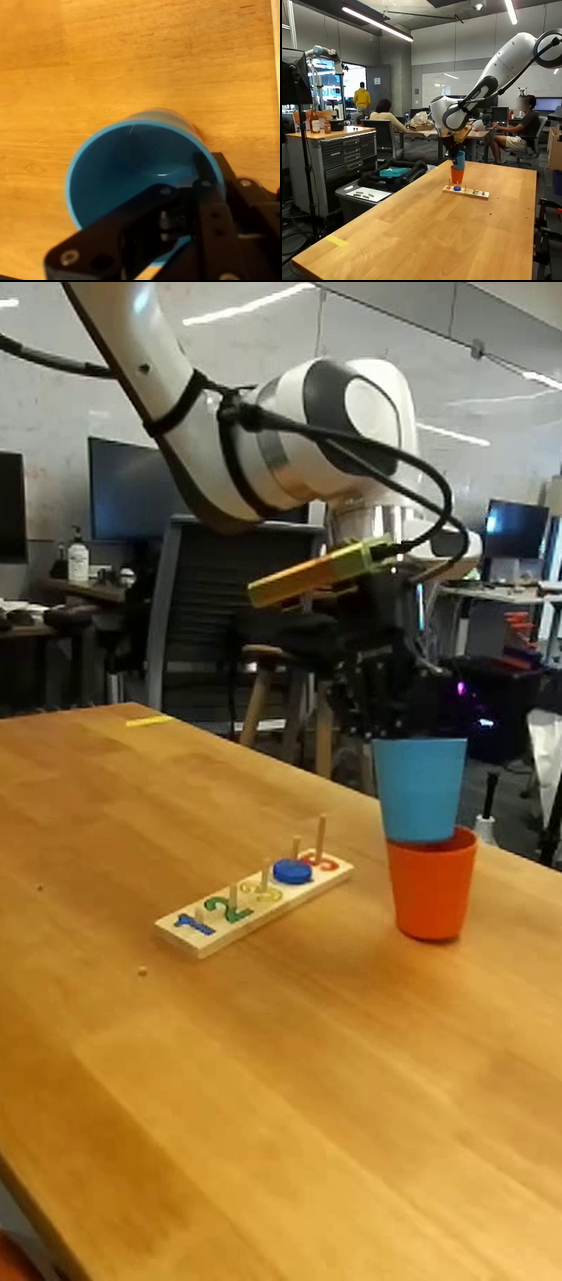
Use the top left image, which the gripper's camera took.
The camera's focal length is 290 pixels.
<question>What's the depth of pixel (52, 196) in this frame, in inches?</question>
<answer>15.5 inches.</answer>
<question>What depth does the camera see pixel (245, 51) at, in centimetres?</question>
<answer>25.9 centimetres.</answer>
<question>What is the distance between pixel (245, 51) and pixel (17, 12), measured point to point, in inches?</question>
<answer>10.7 inches.</answer>
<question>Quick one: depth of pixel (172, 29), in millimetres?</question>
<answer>284 millimetres.</answer>
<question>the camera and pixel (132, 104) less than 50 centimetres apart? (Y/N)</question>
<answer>Y.</answer>
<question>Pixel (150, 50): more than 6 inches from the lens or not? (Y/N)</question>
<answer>Y.</answer>
